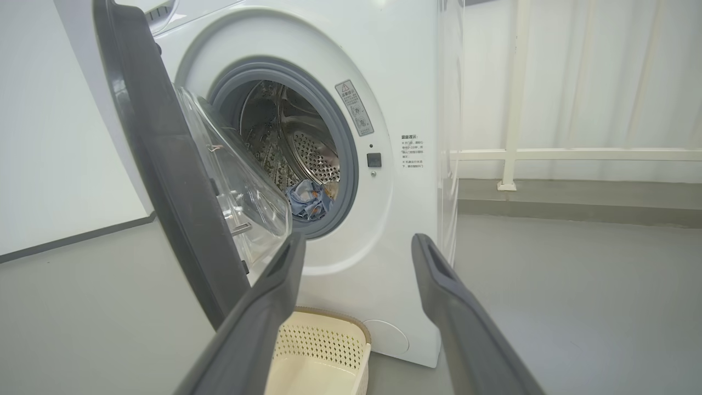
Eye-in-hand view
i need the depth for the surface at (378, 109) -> 38.4 centimeters
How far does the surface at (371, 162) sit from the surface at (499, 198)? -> 94.9 centimeters
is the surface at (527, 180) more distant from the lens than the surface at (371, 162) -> Yes
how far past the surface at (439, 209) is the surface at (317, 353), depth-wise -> 22.8 centimeters
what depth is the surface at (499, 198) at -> 115.5 centimeters
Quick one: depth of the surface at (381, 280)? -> 51.2 centimeters
